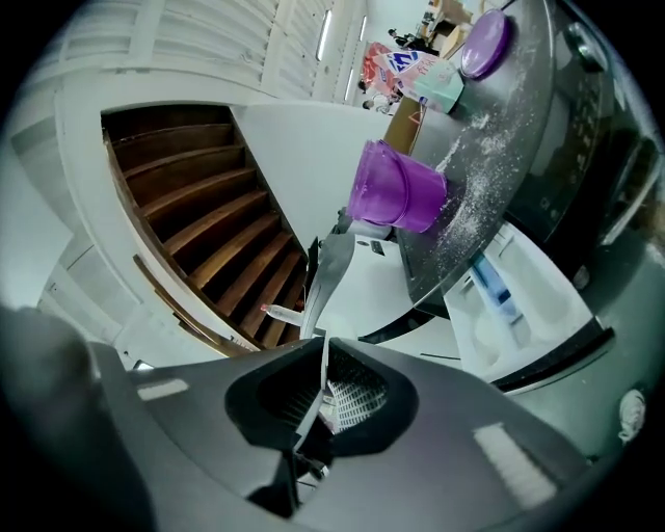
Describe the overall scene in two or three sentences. A wide fisheye view shows an indoor space with white walls and a curving flight of dark wooden steps on the left. On the right, a purple bucket and a colourful bag sit on a grey top scattered with white powder. Below them, a white pull-out compartment with a blue part is open.
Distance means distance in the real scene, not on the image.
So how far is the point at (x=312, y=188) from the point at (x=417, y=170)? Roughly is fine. 142 centimetres
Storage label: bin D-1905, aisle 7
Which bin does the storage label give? The label gives bin D-1905.
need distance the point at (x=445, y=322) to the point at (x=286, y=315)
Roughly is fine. 66 centimetres
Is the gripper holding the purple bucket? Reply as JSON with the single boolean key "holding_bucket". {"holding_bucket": false}
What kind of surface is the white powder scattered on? A smooth grey top
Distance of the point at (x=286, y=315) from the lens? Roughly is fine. 72 centimetres
